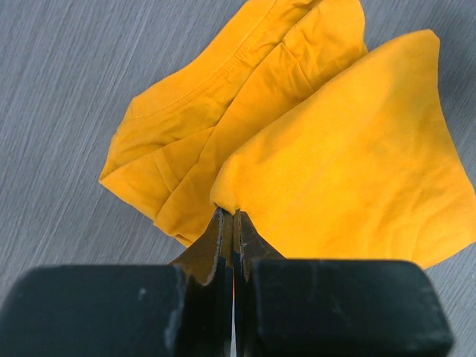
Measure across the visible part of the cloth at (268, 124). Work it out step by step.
Real size ≈ 26.4 cm
Edges: (126, 114), (450, 137)
Size in pixels = √((450 - 126)² + (137 - 114)²) = 325 px
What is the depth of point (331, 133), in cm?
21.4
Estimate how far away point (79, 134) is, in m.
0.250
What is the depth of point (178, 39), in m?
0.242
